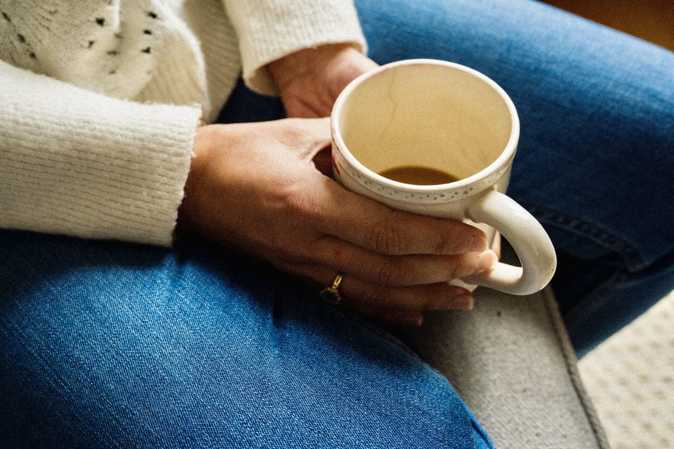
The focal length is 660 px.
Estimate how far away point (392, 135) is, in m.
0.352
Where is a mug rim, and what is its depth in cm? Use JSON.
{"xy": [437, 186], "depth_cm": 27.0}
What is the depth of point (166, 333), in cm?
31.0
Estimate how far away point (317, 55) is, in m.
0.404
